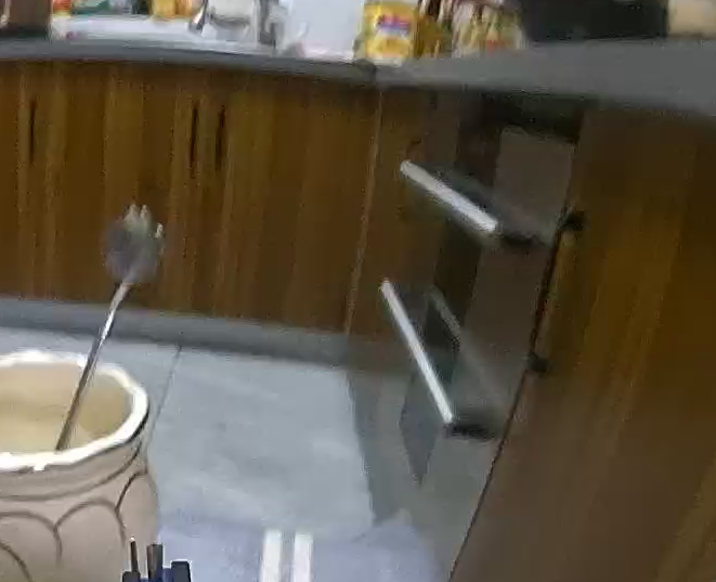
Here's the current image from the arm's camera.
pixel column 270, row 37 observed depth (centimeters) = 189
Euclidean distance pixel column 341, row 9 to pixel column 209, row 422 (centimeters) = 135
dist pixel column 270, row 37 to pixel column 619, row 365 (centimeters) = 169
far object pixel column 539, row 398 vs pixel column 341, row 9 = pixel column 341, row 9
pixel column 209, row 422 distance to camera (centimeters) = 137
